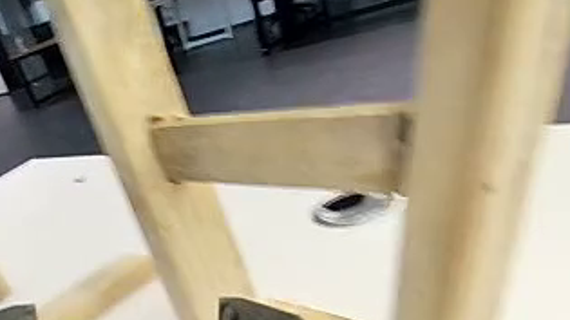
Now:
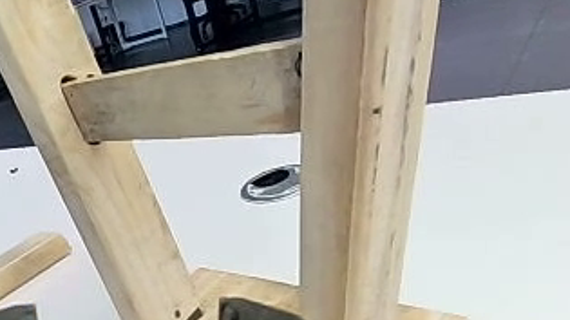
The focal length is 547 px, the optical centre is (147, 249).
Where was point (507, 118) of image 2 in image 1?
out of view
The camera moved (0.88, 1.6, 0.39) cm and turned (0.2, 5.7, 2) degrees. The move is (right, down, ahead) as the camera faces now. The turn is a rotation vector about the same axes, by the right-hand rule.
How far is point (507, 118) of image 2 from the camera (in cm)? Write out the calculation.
Same point in image 1: out of view, so can't triangulate
Depth by eye ≈ 36.6 cm
